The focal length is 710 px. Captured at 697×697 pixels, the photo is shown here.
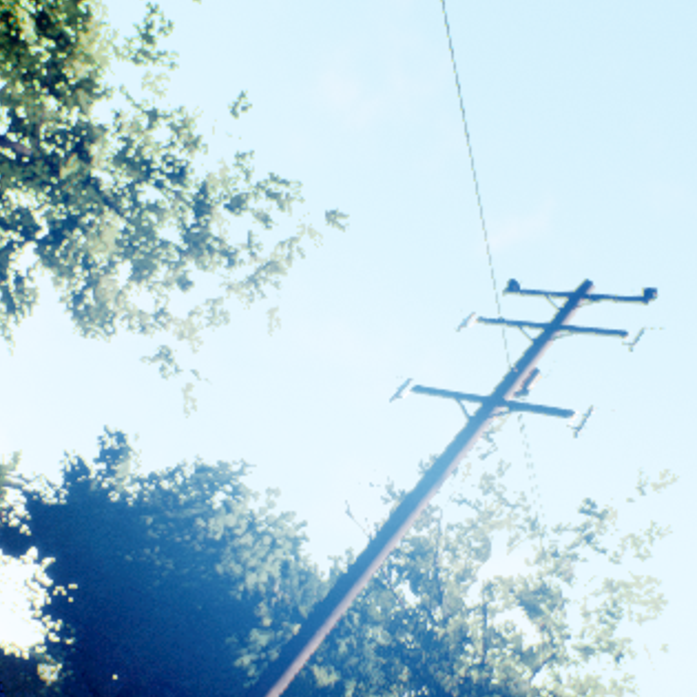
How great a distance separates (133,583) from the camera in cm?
5563

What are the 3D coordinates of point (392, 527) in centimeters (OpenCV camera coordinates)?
(43, 175, 656)

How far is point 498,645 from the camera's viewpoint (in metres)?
31.1

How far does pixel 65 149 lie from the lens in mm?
19662

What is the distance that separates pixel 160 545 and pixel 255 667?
14.4m

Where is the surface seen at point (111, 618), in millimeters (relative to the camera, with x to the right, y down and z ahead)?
(-18142, 21083, 53030)

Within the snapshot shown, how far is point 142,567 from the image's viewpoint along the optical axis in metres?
54.6

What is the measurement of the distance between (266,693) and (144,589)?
175ft

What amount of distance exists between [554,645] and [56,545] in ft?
166

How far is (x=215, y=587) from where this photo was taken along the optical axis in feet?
195

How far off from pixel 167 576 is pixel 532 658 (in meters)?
39.2

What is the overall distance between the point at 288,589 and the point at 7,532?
83.3ft

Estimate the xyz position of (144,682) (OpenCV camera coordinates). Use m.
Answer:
(-16.86, 28.02, 56.33)

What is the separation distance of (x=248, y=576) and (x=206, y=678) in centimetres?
1013

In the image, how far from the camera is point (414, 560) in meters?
34.1

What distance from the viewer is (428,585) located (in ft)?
108

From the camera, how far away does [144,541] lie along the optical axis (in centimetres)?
5638

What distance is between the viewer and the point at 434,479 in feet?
23.2
